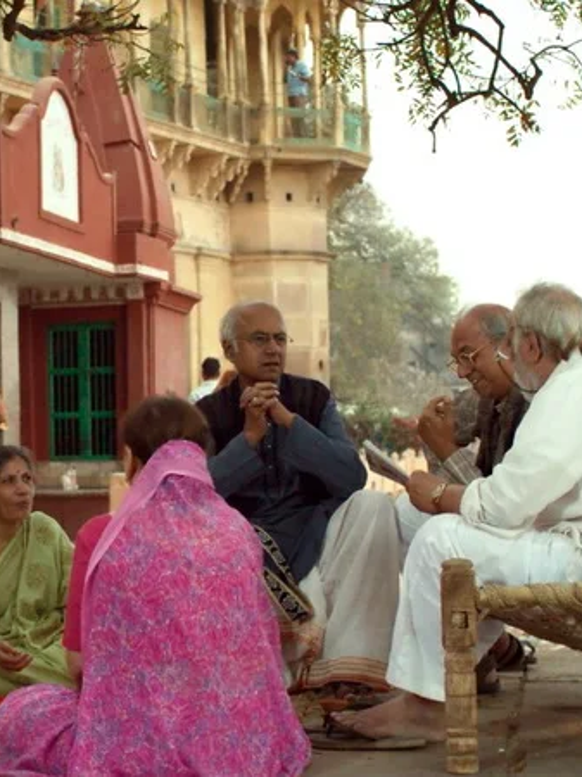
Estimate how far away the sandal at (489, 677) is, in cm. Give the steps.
Endpoints: (486, 654), (489, 695)
Actual size ≈ 13.7 cm
Size in pixels = sqrt((489 - 486)^2 + (695 - 654)^2) = 41 px
Focal length ≈ 1640 px
Distance from the camera = focal length * actual size / size in pixels = 1640 * 13.7 / 41 = 548.0 cm
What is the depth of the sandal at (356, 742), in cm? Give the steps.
Endpoints: (306, 733), (429, 742)
Actual size ≈ 34.3 cm
Size in pixels = sqrt((429 - 306)^2 + (742 - 733)^2) = 123 px
Distance from the camera = focal length * actual size / size in pixels = 1640 * 34.3 / 123 = 457.3 cm
